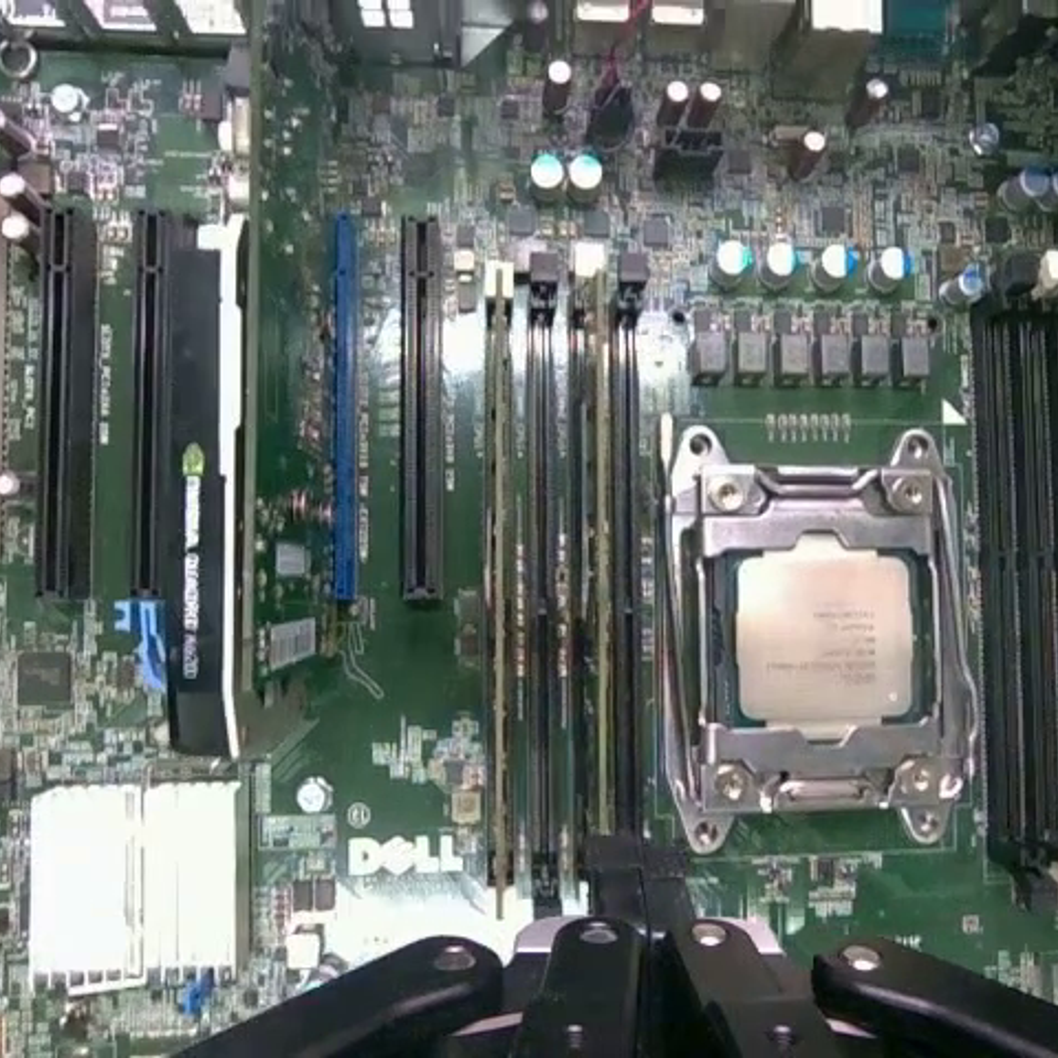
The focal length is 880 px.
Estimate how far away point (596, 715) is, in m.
0.208
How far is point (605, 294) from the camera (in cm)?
20.0
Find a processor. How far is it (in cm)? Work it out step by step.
Location: (827, 638)
Endpoints: (824, 536), (824, 728)
Size in pixels = 728 - 536 = 192 px
Physical size ≈ 4.6 cm
Depth = focal length * physical size / size in pixels = 880 * 4.6 / 192 = 21.1 cm
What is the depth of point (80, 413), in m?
0.201
